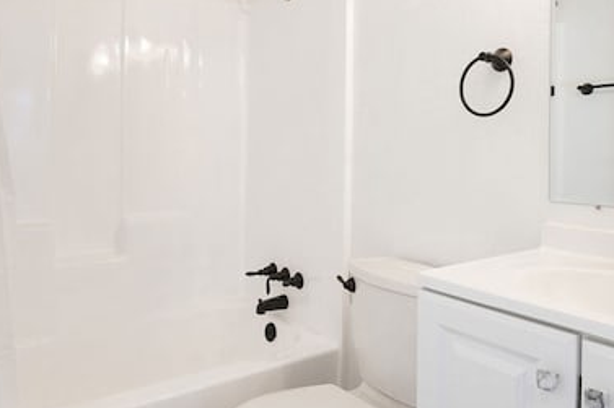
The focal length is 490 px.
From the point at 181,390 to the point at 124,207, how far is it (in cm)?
102

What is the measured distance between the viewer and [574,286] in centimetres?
110

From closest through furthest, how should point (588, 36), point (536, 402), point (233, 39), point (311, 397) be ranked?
point (536, 402)
point (588, 36)
point (311, 397)
point (233, 39)

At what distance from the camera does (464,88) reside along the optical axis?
4.84 feet

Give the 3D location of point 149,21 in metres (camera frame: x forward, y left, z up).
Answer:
(2.25, 0.76, 0.88)

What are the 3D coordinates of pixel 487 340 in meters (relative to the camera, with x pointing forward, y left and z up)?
(0.92, -0.33, -0.24)

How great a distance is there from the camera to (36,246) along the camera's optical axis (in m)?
2.09

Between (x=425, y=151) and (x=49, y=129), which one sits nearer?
(x=425, y=151)

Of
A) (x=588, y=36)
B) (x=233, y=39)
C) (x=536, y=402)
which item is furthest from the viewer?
(x=233, y=39)

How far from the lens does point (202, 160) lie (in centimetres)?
252

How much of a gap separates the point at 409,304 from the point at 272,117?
1.26 metres

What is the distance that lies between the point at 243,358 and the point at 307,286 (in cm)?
54

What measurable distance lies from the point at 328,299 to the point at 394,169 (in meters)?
0.64

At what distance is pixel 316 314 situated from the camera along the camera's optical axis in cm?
212

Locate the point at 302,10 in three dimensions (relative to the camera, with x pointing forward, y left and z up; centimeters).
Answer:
(212, 2, 88)

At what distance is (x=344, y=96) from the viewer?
6.21ft

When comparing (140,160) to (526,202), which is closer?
(526,202)

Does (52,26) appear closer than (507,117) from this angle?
No

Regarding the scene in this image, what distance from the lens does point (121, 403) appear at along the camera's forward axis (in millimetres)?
1511

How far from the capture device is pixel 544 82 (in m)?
1.28

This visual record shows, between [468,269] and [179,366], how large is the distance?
172cm

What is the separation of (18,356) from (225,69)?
1.60 metres

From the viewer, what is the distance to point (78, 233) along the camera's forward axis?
7.23 ft
